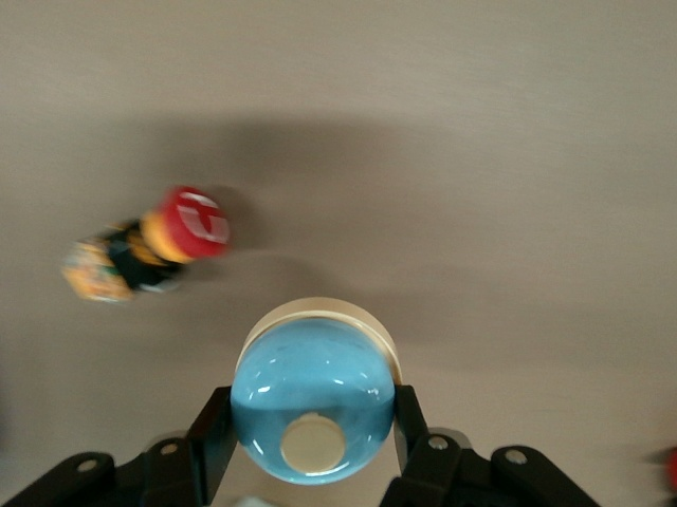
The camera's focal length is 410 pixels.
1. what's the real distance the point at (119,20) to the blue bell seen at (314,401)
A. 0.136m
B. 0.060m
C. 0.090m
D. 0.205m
D. 0.205m
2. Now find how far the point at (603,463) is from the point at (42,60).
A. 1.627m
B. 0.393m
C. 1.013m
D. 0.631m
B. 0.393m
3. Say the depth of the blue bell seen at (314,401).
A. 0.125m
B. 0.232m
A. 0.125m
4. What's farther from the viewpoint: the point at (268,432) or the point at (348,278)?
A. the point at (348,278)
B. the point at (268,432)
A. the point at (348,278)
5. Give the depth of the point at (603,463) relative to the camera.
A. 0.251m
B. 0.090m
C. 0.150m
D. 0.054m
A. 0.251m
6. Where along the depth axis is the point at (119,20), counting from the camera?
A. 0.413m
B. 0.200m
B. 0.200m
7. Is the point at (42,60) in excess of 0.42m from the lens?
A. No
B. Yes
A. No
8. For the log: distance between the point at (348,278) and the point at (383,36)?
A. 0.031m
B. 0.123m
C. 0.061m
B. 0.123m
